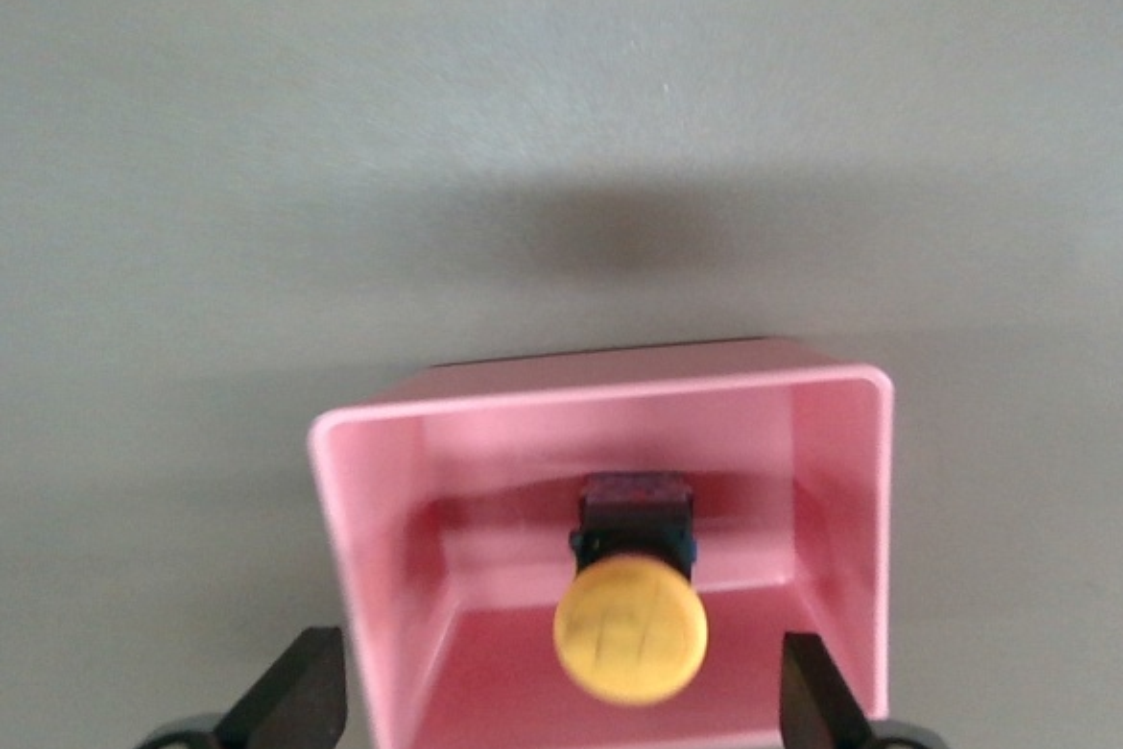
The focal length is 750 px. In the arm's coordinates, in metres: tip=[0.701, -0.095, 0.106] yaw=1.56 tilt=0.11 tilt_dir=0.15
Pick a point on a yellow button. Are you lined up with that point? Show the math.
Yellow button: at (632, 634)
Going straight down, the gripper lands at: (574, 589)
Error right in the image ≈ 0.014 m
Error up in the image ≈ -0.010 m
Image right, in the arm's axes = (cos(yaw), sin(yaw)) = (cos(1.56), sin(1.56)) = (0.011, 1.000)
Image up, in the arm's axes = (-sin(yaw), cos(yaw)) = (-1.000, 0.011)
Move = error right × image right + error up × image up = 0.014 × (0.011, 1.000) + (-0.010) × (-1.000, 0.011) = (0.010, 0.014) m
Target = tip + move = (0.701, -0.095) + (0.010, 0.014) = (0.711, -0.081) m
Length of the move = √(0.010² + 0.014²) = 0.017 m
Lined up (within 0.02 m)? 0.017 < 0.02, so yes
